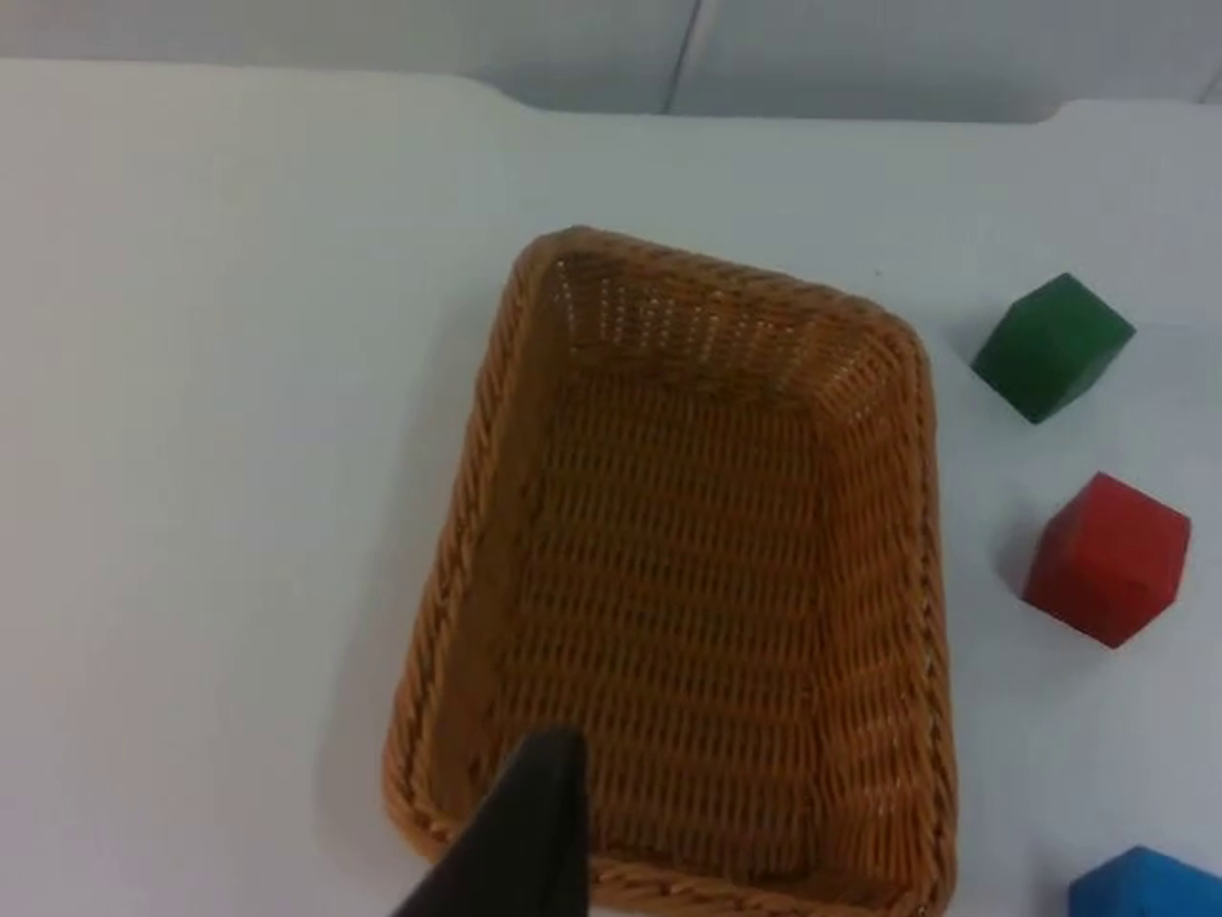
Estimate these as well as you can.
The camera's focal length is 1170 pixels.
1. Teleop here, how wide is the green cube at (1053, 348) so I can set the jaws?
It's about 6.9 cm across.
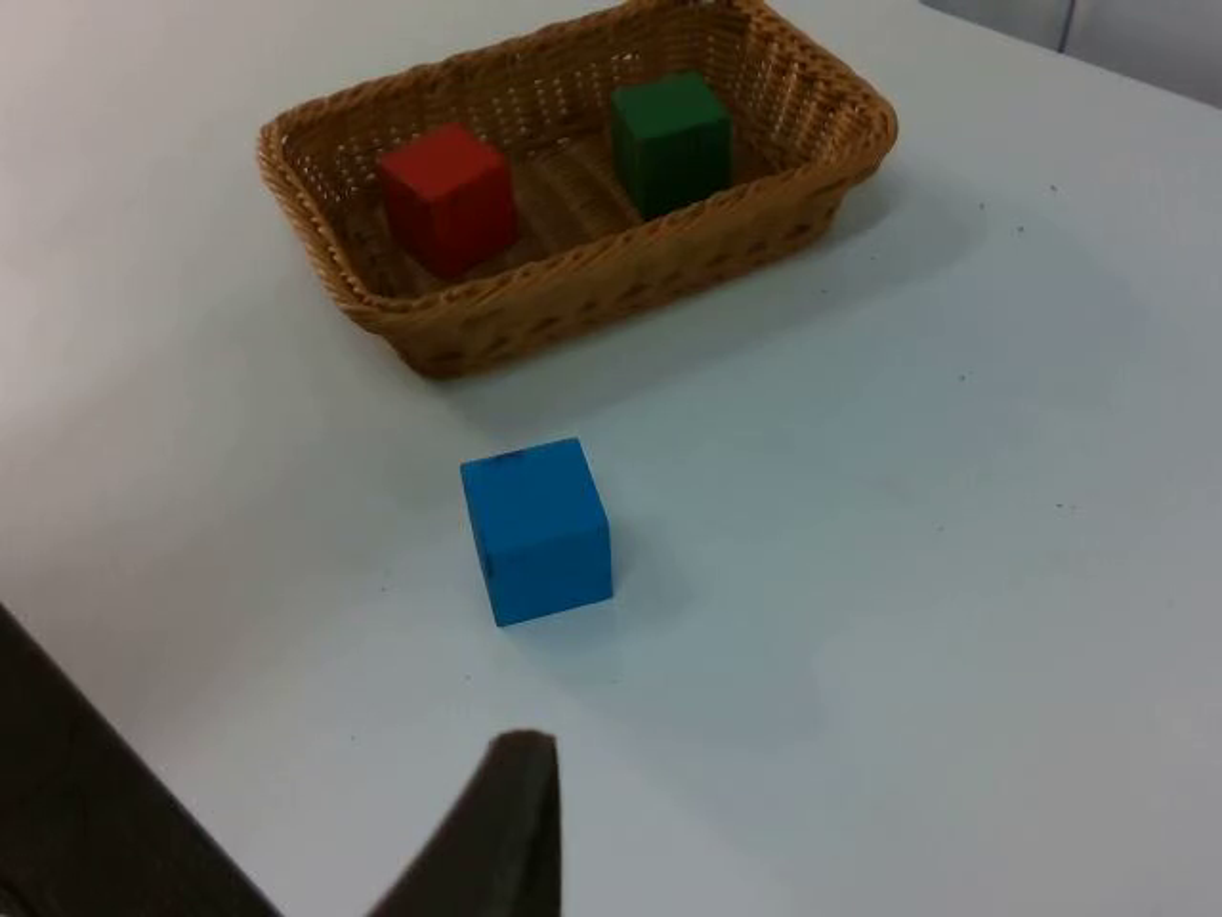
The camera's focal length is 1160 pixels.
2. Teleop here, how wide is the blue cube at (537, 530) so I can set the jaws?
It's about 5.1 cm across.
